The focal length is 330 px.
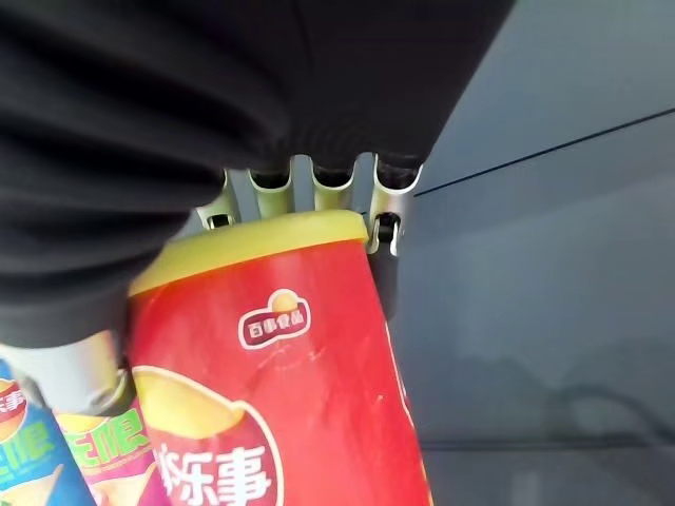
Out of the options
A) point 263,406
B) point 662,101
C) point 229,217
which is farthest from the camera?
point 662,101

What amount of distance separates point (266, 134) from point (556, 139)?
241mm

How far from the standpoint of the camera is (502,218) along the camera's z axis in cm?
25.3

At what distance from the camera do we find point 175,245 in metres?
0.090

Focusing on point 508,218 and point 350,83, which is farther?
point 508,218

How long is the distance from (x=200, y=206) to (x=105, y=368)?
0.046 meters

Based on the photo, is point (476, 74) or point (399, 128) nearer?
point (399, 128)

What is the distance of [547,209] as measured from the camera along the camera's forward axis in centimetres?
24.1

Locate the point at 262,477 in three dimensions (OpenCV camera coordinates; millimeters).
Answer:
(-15, 53, 86)

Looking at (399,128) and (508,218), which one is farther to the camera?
(508,218)

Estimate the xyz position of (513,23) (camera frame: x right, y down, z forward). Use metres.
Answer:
(0.128, -0.165, 0.218)

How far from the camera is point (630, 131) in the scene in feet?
0.694

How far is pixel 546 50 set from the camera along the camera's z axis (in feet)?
0.708

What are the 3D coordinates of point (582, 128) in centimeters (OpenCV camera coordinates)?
(17.5, -9.6, 22.0)

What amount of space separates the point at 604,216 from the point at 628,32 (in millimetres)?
115

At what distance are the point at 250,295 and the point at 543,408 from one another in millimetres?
292

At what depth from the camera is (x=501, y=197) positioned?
0.818 ft

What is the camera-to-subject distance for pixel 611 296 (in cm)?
24.1

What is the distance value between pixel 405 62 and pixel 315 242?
0.052 metres

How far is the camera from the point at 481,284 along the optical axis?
0.891ft

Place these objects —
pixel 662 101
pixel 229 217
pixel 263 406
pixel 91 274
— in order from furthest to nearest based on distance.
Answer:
pixel 662 101 > pixel 229 217 > pixel 263 406 > pixel 91 274

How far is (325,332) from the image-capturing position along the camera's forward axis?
3.72 inches
